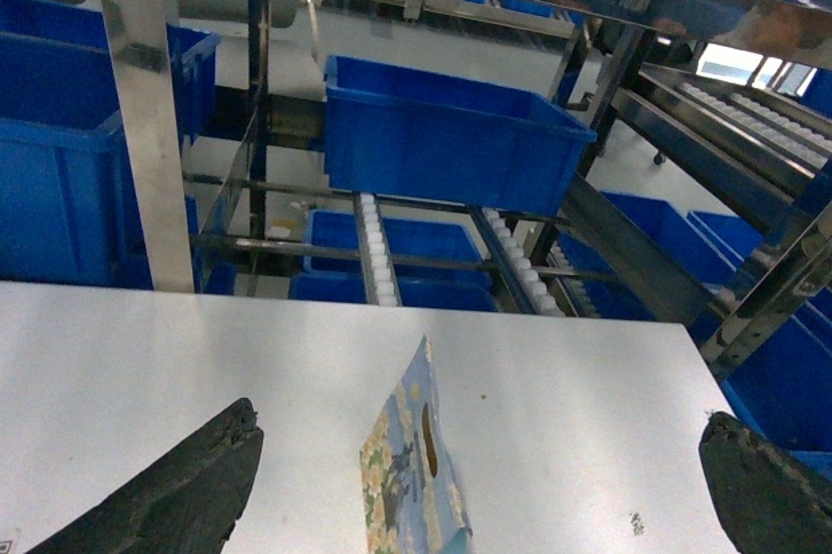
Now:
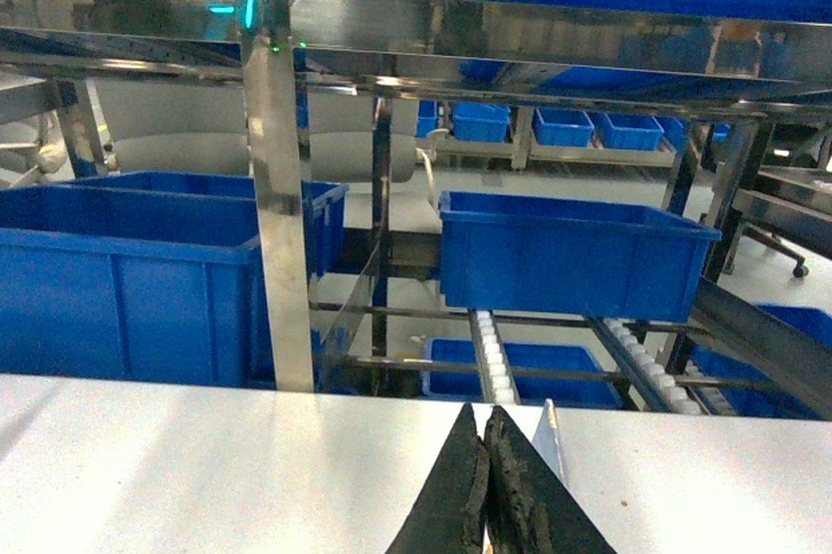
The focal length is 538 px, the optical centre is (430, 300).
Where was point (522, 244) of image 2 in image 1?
[410, 131]
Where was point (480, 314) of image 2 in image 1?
[363, 198]
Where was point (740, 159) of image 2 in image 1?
[624, 57]
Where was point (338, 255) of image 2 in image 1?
[211, 116]
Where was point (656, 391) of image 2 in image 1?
[521, 284]
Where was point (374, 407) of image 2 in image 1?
[259, 309]
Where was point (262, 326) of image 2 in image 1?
[130, 215]
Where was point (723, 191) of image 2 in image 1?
[607, 82]
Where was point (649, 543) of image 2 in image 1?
[499, 429]
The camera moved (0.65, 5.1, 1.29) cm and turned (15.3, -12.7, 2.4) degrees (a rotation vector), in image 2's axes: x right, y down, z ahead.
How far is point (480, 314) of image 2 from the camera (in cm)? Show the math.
Same point in image 1: (363, 198)
Lens distortion: small
Without the rotation = (363, 198) rotated by (-15.3, 12.7, -2.4) degrees = (482, 344)
Parallax in y = 344 − 314 = 30 px
Pixels from centre = 344 − 300 = 44 px
Depth = (focal length × move down − pixels from centre × move ahead) ÷ parallax = (538 × 5.1 − 44 × 1.29) ÷ 30 = (2743.8 − 56.76) ÷ 30 = 2687.04 ÷ 30 = 89.6 cm
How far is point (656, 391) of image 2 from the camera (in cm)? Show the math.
Same point in image 1: (521, 284)
Lens distortion: small
Without the rotation = (521, 284) rotated by (-15.3, 12.7, -2.4) degrees = (658, 428)
Parallax in y = 428 − 391 = 37 px
Pixels from centre = 428 − 300 = 128 px
Depth = (focal length × move down − pixels from centre × move ahead) ÷ parallax = (538 × 5.1 − 128 × 1.29) ÷ 37 = (2743.8 − 165.12) ÷ 37 = 2578.68 ÷ 37 = 69.7 cm
